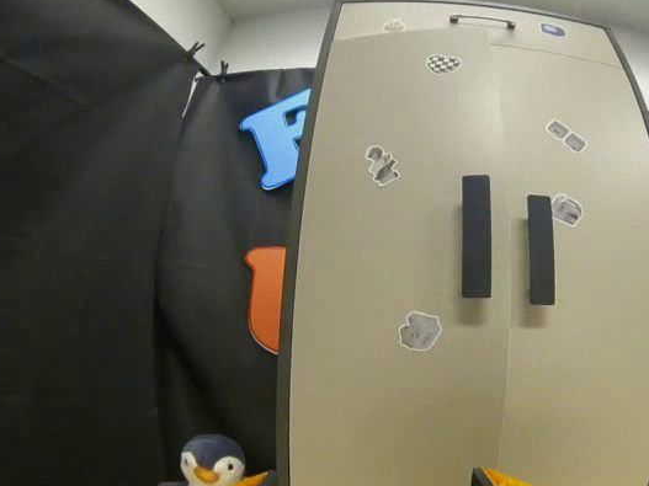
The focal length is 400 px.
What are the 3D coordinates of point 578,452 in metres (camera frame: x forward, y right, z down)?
(0.303, 0.270, 0.251)

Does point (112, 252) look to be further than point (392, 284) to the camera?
Yes

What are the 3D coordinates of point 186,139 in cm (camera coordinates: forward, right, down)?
(119.3, -45.3, -39.0)

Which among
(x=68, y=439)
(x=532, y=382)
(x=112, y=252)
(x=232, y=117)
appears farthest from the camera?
(x=232, y=117)

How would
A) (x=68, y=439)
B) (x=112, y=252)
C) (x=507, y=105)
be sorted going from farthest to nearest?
(x=112, y=252)
(x=68, y=439)
(x=507, y=105)

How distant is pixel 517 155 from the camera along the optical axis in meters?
0.41

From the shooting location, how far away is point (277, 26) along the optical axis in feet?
6.27

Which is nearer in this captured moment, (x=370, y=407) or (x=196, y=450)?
(x=370, y=407)

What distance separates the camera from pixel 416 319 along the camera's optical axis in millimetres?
383

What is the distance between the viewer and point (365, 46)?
0.54m

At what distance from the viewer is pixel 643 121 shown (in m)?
0.39

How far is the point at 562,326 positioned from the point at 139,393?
98.4 centimetres

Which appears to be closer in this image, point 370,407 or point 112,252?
point 370,407

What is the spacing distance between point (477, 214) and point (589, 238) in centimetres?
13.7

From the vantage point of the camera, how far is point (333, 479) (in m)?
0.36

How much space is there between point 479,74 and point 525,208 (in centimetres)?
22.8

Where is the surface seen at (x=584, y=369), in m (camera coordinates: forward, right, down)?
(0.328, 0.272, 0.145)

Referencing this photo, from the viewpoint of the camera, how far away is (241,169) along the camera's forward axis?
1.16 meters

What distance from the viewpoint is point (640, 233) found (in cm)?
35.5

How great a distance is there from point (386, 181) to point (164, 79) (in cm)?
104.9

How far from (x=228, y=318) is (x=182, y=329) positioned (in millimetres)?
135

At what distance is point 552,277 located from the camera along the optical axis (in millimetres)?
345

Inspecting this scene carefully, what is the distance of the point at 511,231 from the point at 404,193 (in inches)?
4.96
